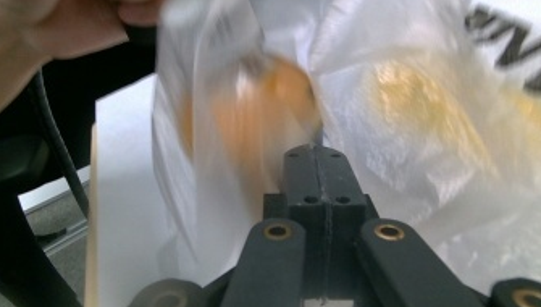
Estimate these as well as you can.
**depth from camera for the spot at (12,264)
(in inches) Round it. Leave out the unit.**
16

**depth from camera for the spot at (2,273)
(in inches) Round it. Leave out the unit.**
16

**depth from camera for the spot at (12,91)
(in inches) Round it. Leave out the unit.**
9

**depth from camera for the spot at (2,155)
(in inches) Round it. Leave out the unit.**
14

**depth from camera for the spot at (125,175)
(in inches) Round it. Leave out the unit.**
14

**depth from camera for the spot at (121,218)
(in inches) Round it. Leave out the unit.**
12

